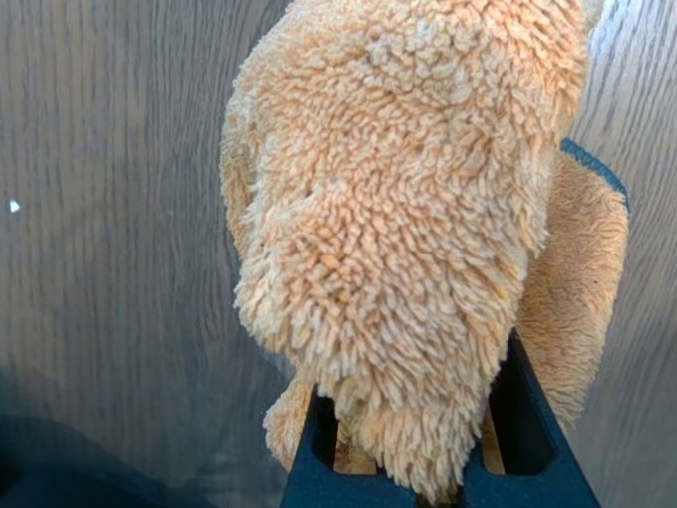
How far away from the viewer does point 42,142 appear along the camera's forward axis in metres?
0.426

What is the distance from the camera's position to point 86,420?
0.509 m

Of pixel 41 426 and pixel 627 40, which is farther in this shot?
pixel 41 426

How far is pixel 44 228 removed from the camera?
448mm

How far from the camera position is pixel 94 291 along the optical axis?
46.5 centimetres

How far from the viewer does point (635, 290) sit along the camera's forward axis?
1.481 ft

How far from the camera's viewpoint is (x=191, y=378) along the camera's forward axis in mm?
491

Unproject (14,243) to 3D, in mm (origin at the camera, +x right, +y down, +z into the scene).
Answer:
(-226, -7, 453)

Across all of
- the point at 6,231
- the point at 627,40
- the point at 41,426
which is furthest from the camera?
the point at 41,426

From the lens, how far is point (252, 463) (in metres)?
0.520

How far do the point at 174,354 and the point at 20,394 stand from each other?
0.132 metres

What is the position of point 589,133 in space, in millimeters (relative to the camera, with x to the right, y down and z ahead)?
(160, -77, 411)

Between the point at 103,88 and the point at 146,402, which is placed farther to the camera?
the point at 146,402

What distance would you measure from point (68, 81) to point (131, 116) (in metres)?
0.042

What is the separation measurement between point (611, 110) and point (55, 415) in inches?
18.34

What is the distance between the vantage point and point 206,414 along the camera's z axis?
503 millimetres

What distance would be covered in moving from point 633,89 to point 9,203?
414 millimetres

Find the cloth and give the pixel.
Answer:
(408, 214)
